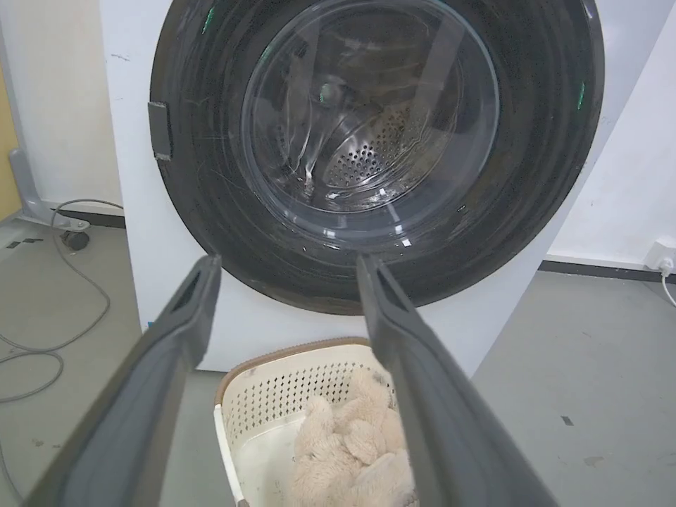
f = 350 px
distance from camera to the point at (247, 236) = 17.5 inches
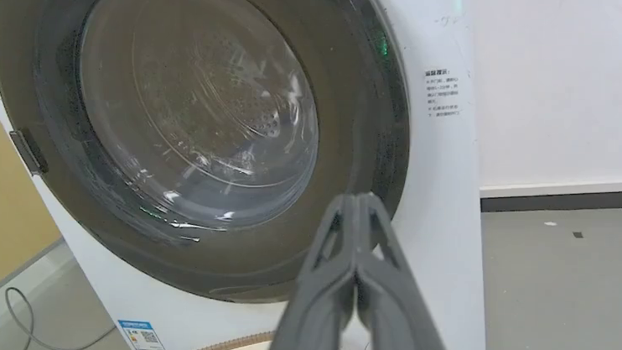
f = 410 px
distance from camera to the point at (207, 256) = 21.6 inches
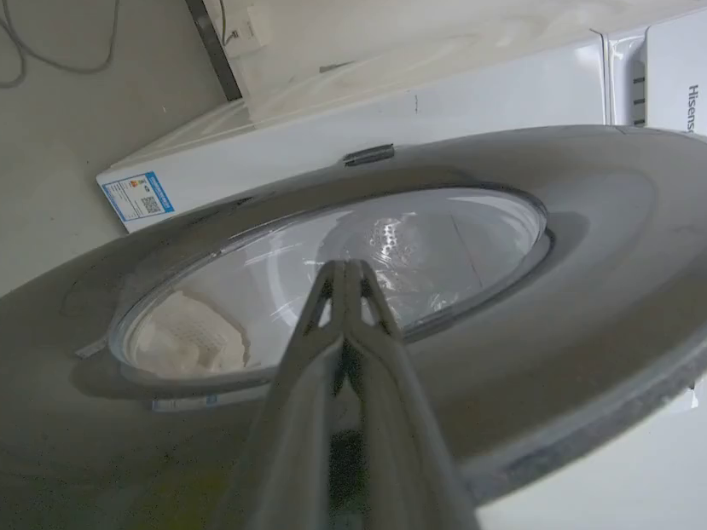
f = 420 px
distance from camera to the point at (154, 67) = 31.3 inches
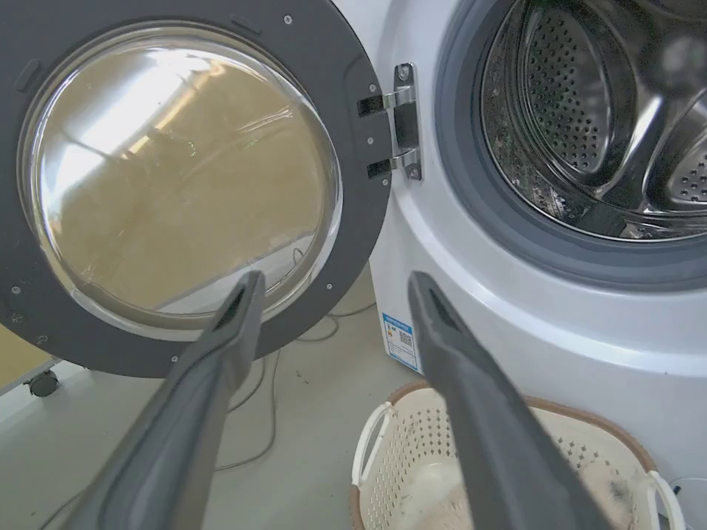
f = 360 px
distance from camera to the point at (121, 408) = 29.5 inches
